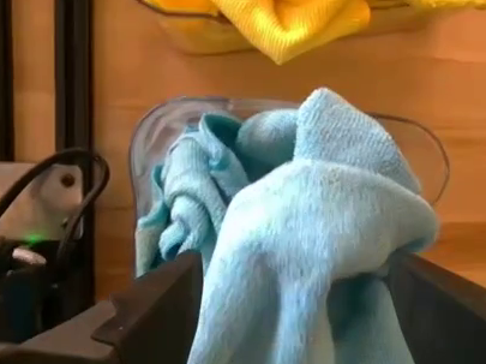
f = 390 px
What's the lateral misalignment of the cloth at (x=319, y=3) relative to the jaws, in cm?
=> About 1.9 centimetres right, I think.
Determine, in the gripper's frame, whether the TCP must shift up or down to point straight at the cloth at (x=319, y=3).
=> Go up.
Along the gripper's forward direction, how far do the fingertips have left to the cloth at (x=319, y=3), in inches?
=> 5.5 inches in the pointing direction.
